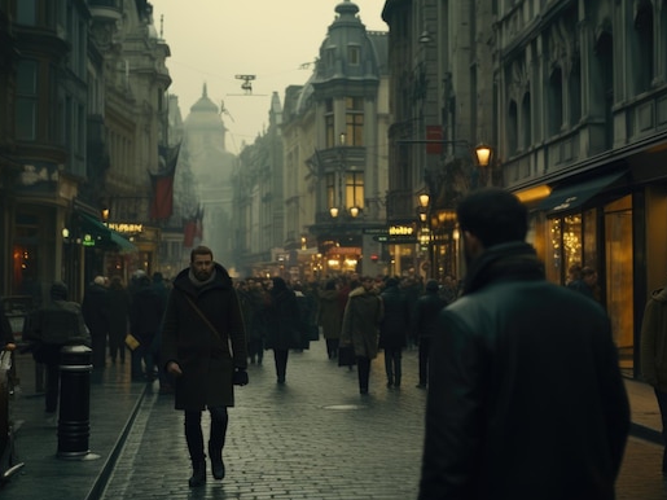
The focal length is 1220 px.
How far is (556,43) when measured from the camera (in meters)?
26.0

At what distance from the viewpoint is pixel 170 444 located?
41.8ft

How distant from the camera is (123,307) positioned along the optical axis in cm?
2304

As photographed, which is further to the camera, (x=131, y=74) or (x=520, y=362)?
(x=131, y=74)

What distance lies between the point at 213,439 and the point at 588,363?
6755 mm

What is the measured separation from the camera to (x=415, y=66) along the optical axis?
53.2m

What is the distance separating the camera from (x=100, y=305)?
69.7 ft

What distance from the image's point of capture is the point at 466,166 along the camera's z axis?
127 feet

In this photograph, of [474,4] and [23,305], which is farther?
[474,4]

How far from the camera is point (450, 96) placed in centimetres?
4337

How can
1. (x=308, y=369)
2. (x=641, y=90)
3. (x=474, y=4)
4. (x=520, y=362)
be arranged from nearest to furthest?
(x=520, y=362) → (x=641, y=90) → (x=308, y=369) → (x=474, y=4)

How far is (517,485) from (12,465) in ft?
23.4

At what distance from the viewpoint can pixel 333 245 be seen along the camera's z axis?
254 ft

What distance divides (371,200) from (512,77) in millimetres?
45604

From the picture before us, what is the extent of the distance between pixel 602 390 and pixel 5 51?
2671cm

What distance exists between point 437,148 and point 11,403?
3190cm

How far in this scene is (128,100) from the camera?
2445 inches

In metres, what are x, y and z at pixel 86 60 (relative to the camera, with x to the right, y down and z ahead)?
(-8.26, -6.34, 41.02)

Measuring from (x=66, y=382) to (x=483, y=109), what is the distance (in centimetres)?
2585

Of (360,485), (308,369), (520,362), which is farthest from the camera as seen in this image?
(308,369)

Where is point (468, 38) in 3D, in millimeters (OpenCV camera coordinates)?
(4491, -7060, 40737)

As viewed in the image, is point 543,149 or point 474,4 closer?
point 543,149

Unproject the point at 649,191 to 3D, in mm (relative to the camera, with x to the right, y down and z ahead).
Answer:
(5078, -947, 19586)
